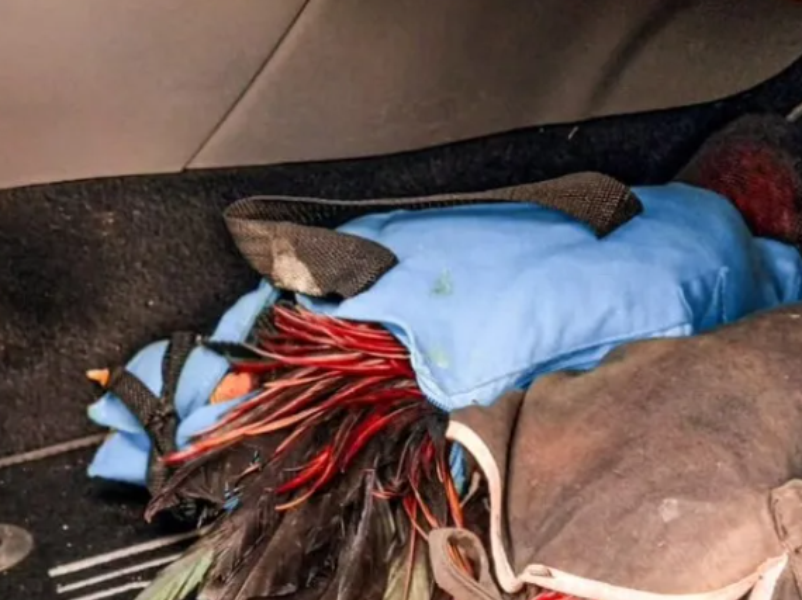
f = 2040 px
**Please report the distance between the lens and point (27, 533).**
about 122.0 centimeters

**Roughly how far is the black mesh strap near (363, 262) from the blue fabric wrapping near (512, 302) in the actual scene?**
about 8.6 centimeters

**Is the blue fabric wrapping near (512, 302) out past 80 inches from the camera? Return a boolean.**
false

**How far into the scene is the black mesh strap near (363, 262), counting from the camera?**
about 106.9 centimeters

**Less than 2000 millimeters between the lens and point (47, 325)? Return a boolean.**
true

